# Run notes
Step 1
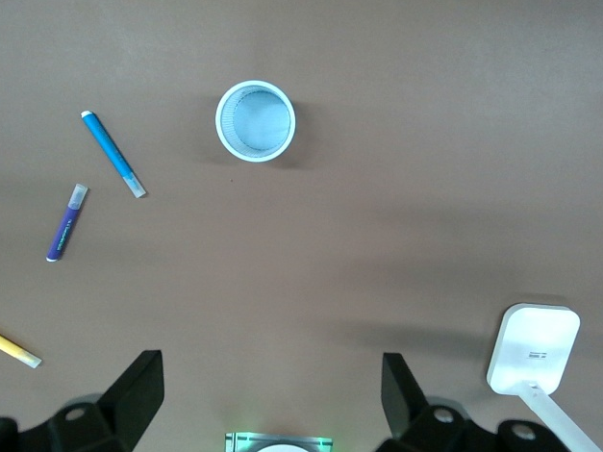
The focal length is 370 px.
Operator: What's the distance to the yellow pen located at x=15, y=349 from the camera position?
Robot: 60.8 centimetres
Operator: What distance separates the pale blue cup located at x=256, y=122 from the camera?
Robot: 51.2 centimetres
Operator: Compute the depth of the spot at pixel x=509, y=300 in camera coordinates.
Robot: 59.7 centimetres
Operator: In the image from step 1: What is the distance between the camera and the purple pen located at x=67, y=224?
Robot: 54.5 centimetres
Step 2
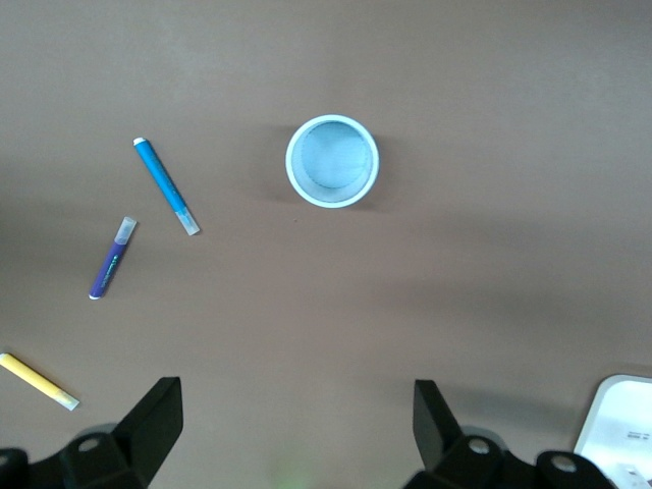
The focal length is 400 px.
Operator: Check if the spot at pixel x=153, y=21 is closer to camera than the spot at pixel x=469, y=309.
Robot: Yes
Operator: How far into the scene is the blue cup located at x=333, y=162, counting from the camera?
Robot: 47.9 centimetres
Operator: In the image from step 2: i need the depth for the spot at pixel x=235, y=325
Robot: 55.5 centimetres
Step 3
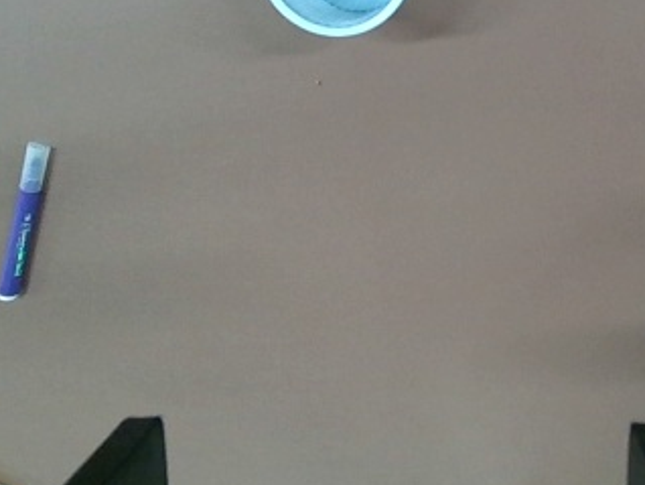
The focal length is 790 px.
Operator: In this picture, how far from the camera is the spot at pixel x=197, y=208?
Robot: 61.7 centimetres
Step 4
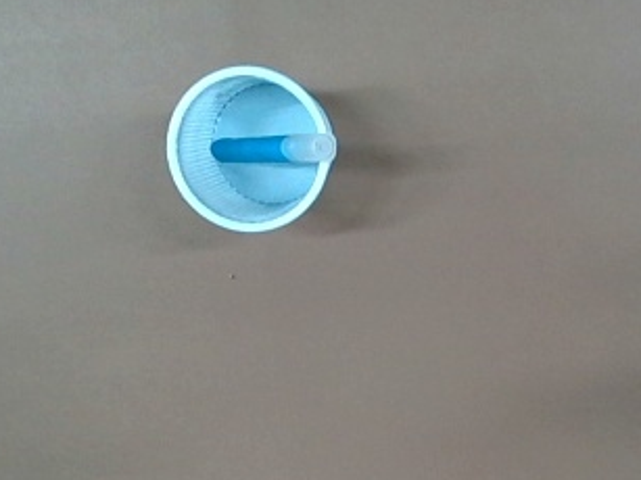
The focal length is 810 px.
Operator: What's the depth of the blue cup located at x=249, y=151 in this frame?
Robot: 50.8 centimetres
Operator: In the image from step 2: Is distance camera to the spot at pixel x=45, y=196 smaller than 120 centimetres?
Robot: Yes
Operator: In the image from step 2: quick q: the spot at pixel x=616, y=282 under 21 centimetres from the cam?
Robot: No
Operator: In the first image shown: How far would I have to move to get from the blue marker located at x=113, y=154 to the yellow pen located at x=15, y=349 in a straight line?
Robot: 37.9 centimetres
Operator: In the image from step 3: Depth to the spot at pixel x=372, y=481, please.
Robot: 68.2 centimetres
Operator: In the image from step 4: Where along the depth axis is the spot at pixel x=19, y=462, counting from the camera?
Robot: 61.0 centimetres
